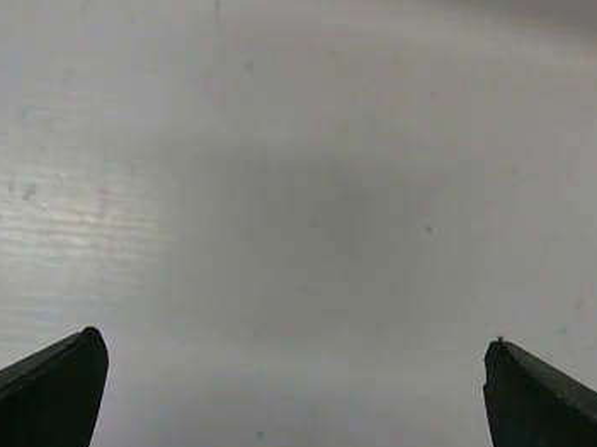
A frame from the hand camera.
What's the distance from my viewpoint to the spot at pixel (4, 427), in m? 0.102 m
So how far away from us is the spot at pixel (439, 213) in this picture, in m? 0.370 m
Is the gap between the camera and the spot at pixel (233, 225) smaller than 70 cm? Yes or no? yes
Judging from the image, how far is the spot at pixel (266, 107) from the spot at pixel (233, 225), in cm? 6.4 cm
